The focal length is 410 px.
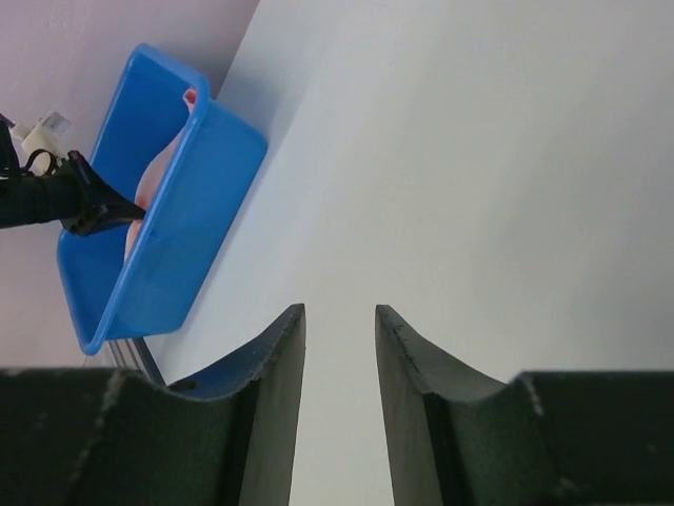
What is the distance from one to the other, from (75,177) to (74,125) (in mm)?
173

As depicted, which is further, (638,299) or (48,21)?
(48,21)

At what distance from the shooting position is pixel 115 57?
2.068ft

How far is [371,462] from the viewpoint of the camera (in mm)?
385

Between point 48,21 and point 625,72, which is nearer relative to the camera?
point 625,72

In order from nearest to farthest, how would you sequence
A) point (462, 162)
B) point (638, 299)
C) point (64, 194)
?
point (638, 299)
point (462, 162)
point (64, 194)

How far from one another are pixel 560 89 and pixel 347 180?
0.752 feet

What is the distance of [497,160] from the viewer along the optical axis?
36.4 cm

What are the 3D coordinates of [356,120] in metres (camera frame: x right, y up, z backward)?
(0.012, 0.160, -0.482)

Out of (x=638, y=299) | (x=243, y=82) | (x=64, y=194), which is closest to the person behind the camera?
(x=638, y=299)

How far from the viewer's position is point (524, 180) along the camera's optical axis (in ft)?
1.137

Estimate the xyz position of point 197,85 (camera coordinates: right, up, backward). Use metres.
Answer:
(-0.175, 0.201, -0.475)

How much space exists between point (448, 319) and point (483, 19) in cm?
29.6

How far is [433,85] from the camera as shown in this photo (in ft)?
1.386

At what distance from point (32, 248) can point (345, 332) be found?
23.70 inches

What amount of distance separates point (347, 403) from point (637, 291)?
0.271 m

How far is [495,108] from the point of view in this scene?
0.375 meters

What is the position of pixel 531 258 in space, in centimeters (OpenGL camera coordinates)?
(15.1, -0.2, -33.2)

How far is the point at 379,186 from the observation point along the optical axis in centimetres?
44.1

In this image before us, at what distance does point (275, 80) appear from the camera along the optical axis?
1.985ft

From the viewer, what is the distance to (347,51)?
516 mm

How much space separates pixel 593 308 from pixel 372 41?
0.385 m

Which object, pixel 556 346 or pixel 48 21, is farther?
pixel 48 21
